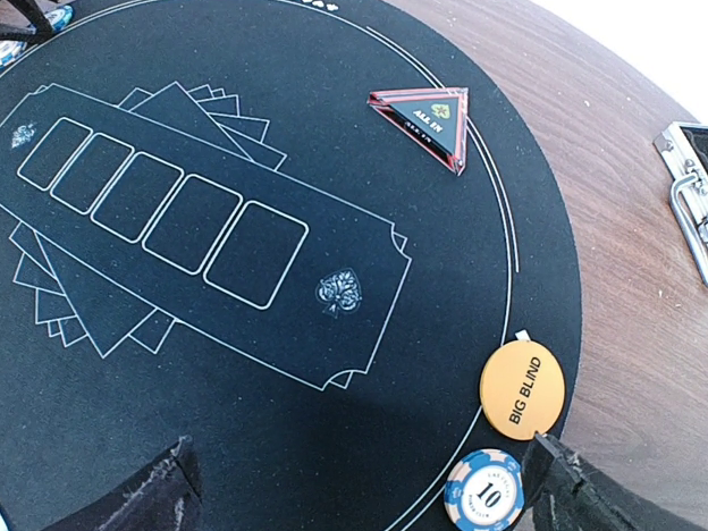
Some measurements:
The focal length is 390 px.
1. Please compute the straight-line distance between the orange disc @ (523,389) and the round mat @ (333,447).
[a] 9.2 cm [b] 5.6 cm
a
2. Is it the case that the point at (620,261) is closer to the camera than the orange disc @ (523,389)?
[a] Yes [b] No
b
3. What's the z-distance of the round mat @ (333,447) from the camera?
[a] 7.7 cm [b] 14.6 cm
b
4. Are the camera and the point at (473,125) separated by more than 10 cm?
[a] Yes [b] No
a
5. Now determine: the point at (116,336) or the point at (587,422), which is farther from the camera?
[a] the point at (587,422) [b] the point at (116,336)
a
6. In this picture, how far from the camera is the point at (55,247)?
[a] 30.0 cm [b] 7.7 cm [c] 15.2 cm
c
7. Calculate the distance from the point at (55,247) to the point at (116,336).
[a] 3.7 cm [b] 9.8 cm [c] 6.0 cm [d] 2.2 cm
c
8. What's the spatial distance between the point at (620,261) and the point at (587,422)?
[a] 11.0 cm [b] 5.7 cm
a
